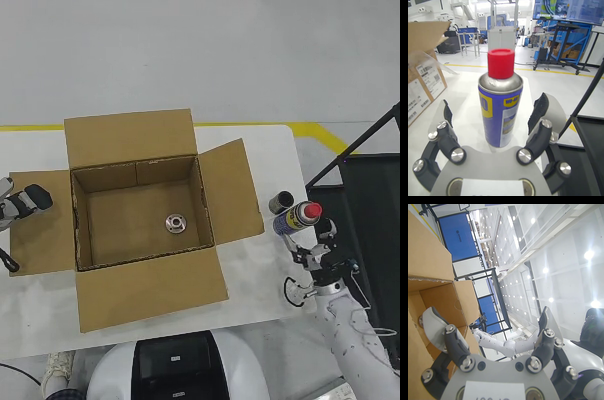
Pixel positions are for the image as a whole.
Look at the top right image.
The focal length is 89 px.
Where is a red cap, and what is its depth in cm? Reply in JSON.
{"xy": [500, 65], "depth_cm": 9.4}
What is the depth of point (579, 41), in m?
2.586
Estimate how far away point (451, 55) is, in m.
3.898
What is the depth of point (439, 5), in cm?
420.3
